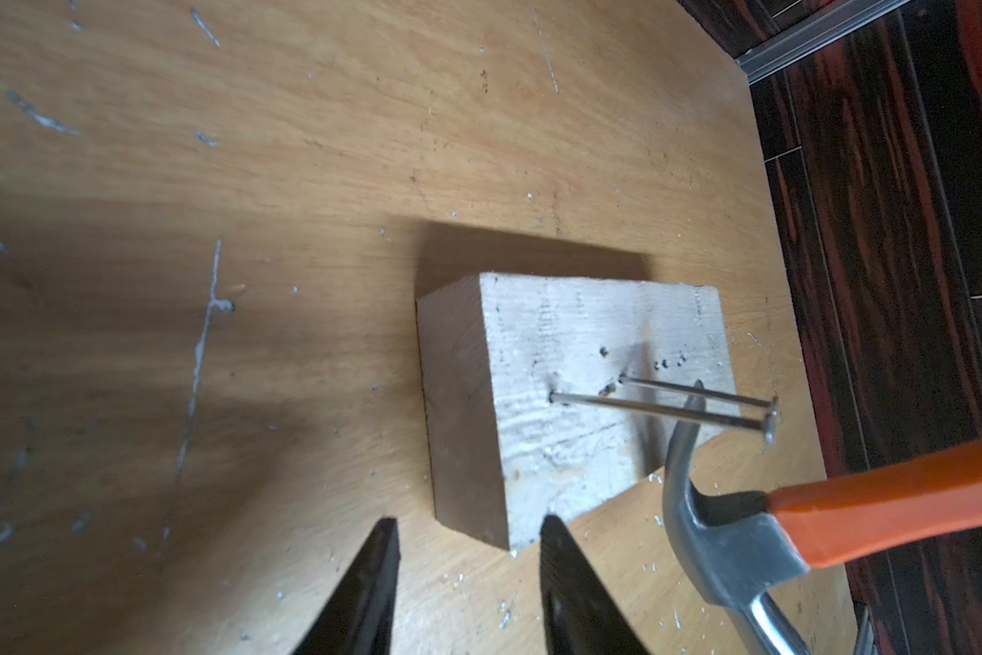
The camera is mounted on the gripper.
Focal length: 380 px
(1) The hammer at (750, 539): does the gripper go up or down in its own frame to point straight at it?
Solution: Down.
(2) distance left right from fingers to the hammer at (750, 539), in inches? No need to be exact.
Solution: Right 5 in.
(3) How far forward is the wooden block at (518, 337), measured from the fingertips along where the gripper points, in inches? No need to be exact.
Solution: Roughly 2 in.
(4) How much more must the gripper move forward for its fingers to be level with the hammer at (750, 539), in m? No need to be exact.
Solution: Roughly 0.04 m.
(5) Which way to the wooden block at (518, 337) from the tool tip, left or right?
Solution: Right.
